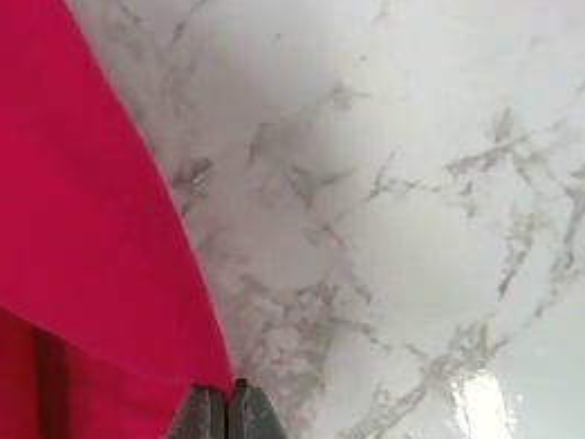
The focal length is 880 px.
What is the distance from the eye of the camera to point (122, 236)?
8.16 inches

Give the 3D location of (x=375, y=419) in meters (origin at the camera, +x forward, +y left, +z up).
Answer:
(0.252, -0.024, -0.058)

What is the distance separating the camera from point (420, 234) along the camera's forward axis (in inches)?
10.19

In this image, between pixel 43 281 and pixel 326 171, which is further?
pixel 326 171

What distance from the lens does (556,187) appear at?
0.257 meters

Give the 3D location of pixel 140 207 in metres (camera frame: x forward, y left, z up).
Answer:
(0.210, 0.037, 0.003)

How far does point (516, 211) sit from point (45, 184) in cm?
13.2

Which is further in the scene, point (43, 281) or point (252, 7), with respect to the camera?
point (252, 7)

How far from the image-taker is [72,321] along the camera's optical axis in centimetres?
21.0

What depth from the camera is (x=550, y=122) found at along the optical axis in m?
0.260

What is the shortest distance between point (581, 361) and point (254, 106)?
121 millimetres

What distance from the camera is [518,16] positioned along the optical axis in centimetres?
26.5

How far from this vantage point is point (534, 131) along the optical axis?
0.853 ft

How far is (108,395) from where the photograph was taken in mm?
229

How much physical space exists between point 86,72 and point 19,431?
0.095m

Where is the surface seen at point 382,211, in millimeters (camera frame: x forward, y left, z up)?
(261, -26, 2)

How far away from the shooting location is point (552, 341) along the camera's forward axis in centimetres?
25.1

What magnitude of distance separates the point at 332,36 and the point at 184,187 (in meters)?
0.064

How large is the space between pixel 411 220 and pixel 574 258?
47 millimetres
